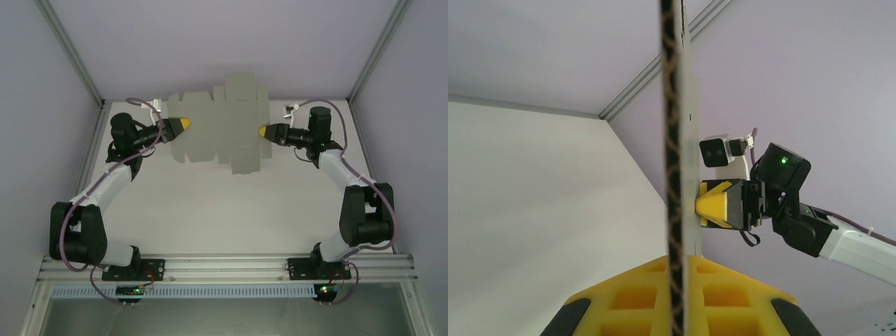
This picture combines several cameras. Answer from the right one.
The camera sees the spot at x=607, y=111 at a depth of 900 mm.
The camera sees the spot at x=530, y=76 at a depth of 570 mm.
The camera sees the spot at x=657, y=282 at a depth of 72 mm.
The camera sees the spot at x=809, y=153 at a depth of 728 mm.
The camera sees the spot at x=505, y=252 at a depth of 368 mm.
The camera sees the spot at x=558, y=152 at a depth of 594 mm.
